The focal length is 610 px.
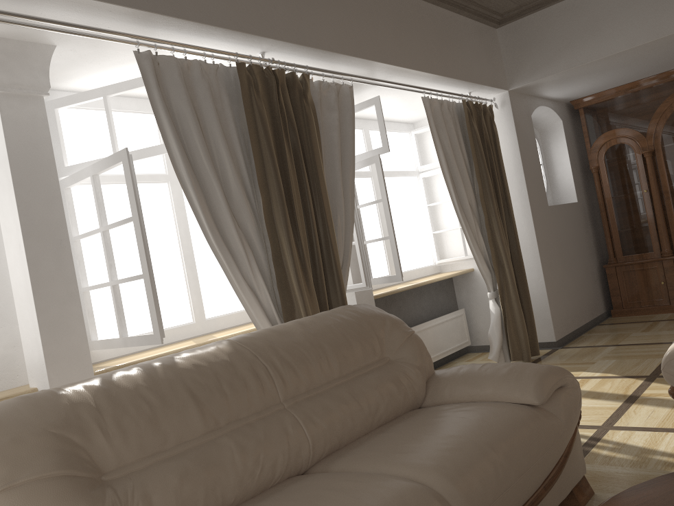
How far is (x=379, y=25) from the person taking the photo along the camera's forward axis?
395 centimetres

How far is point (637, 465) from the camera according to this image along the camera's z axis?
8.61 ft

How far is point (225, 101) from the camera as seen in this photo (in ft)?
10.2

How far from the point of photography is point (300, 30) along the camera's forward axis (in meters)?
3.35

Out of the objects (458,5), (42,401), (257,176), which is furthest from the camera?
(458,5)

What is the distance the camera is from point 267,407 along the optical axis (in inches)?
79.0

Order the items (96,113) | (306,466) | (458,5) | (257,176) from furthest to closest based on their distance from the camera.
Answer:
(458,5) > (96,113) > (257,176) > (306,466)

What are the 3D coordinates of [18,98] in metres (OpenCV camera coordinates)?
(-1.40, -0.68, 2.68)

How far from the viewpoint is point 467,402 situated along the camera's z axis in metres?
2.41

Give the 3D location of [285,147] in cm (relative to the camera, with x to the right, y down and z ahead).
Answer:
(-27, -56, 323)

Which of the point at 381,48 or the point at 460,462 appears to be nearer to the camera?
the point at 460,462

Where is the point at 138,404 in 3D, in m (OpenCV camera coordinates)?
(-0.56, 0.43, 1.73)

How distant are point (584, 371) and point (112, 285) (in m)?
3.25

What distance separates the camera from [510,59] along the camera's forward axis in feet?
17.4

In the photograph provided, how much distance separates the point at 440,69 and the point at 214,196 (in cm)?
230

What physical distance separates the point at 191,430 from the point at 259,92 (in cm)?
193

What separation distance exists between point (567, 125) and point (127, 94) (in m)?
4.61

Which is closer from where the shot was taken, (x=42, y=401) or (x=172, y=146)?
(x=42, y=401)

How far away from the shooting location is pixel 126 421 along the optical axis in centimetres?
167

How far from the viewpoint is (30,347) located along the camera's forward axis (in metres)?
2.67

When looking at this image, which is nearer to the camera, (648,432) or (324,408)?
(324,408)

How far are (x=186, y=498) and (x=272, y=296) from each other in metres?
1.63

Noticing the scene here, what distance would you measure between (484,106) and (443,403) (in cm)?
341
